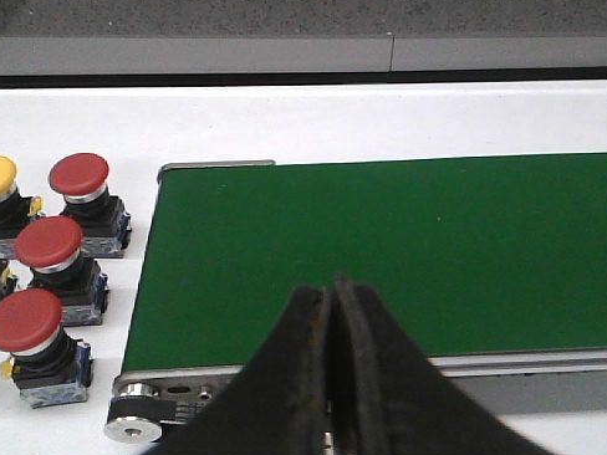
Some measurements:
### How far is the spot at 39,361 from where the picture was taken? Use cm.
35.2 cm.

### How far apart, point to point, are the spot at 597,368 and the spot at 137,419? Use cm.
23.8 cm.

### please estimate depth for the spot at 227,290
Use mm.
353 mm.

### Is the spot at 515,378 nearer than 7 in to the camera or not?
No.

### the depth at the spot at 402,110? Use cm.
56.2 cm.

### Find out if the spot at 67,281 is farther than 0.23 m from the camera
Yes.

